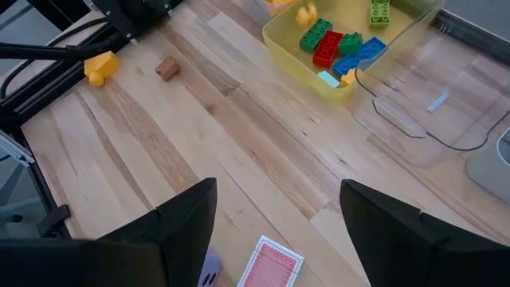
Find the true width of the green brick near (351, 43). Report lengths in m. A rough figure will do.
roughly 0.04 m

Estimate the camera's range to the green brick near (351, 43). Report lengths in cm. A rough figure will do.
Somewhere near 45 cm.

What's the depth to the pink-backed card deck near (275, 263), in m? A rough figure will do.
Maybe 0.36 m.

